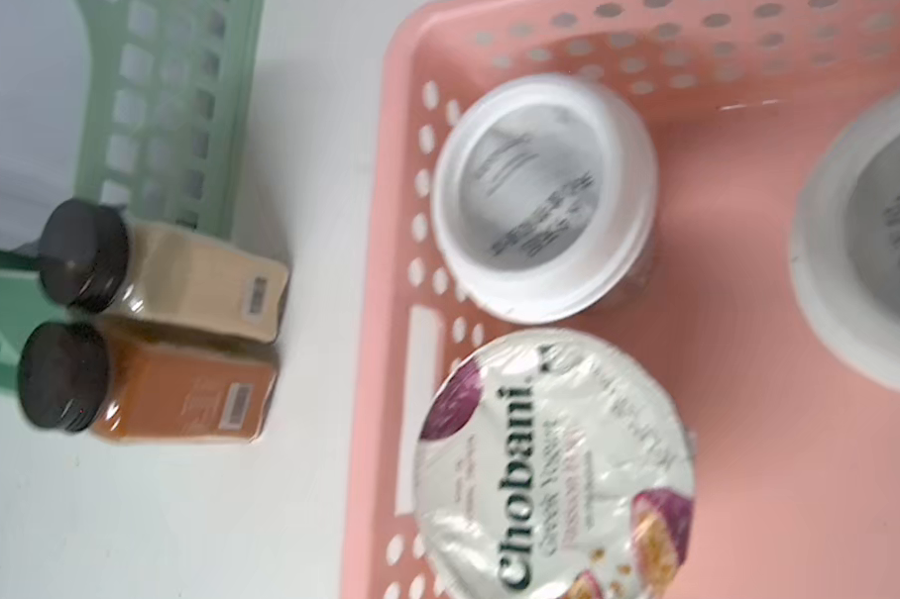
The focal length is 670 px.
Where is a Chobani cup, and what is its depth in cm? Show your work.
Pixel: (554, 444)
Edge pixels: (416, 491), (694, 491)
Apparent size = 694 - 416 = 278 px
Physical size ≈ 8.9 cm
Depth = focal length · physical size / apparent size = 670 · 8.9 / 278 = 21.4 cm
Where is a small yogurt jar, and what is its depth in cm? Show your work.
Pixel: (547, 158)
Edge pixels: (432, 199), (655, 199)
Apparent size = 655 - 432 = 223 px
Physical size ≈ 6.7 cm
Depth = focal length · physical size / apparent size = 670 · 6.7 / 223 = 20.1 cm
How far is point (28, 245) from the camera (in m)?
0.33
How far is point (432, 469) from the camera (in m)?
0.23
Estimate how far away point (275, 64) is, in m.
0.37
